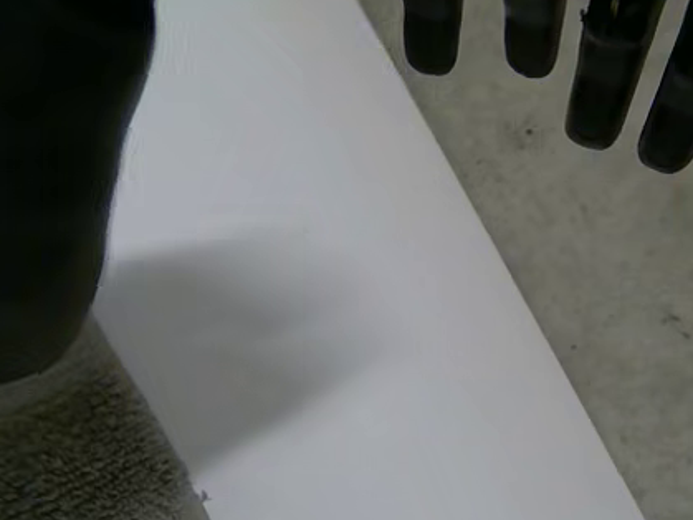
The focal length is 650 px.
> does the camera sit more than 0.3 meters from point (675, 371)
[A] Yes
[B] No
[A] Yes
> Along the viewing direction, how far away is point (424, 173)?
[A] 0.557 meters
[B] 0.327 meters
[A] 0.557 meters
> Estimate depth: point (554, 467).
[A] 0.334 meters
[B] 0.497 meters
[B] 0.497 meters
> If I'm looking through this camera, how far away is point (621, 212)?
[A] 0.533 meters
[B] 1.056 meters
[A] 0.533 meters
